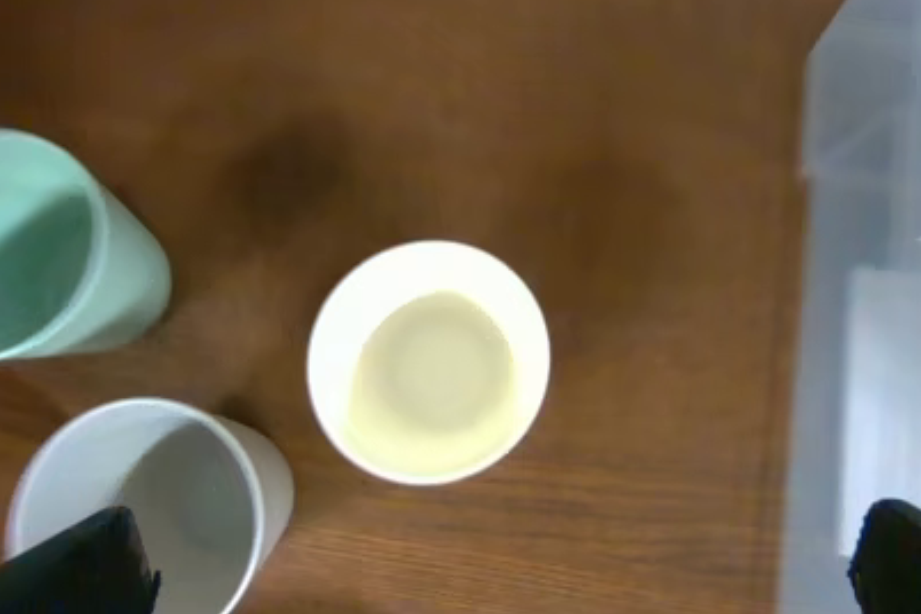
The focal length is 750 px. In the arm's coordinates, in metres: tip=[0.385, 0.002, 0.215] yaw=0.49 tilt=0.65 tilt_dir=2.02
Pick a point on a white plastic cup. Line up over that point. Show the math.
White plastic cup: pixel (145, 454)
Spot straight below the gripper: (490, 465)
Offset right in the picture ≈ -0.134 m
Offset up in the picture ≈ 0.004 m
Picture right, in the arm's axes = (cos(yaw), sin(yaw)) = (cos(0.49), sin(0.49)) = (0.882, 0.471)
Picture up, in the arm's axes = (-sin(yaw), cos(yaw)) = (-0.471, 0.882)
Move = offset right · picture right + offset up · picture up = -0.134 · (0.882, 0.471) + 0.004 · (-0.471, 0.882) = (-0.120, -0.060) m
Goal = tip + move = (0.385, 0.002) + (-0.120, -0.060) = (0.265, -0.058) m
Distance to move = √((-0.120)² + (-0.060)²) = 0.134 m
Lined up to begin with (within 0.02 m)? 0.134 ≥ 0.02, so no
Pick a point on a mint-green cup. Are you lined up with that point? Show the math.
Mint-green cup: pixel (8, 260)
Spot straight below the gripper: (490, 465)
Offset right in the picture ≈ -0.194 m
Offset up in the picture ≈ 0.080 m
Picture right, in the arm's axes = (cos(yaw), sin(yaw)) = (cos(0.49), sin(0.49)) = (0.882, 0.471)
Picture up, in the arm's axes = (-sin(yaw), cos(yaw)) = (-0.471, 0.882)
Move = offset right · picture right + offset up · picture up = -0.194 · (0.882, 0.471) + 0.080 · (-0.471, 0.882) = (-0.209, -0.021) m
Goal = tip + move = (0.385, 0.002) + (-0.209, -0.021) = (0.176, -0.019) m
Distance to move = √((-0.209)² + (-0.021)²) = 0.210 m
Lined up (within 0.02 m)? 0.210 ≥ 0.02, so no
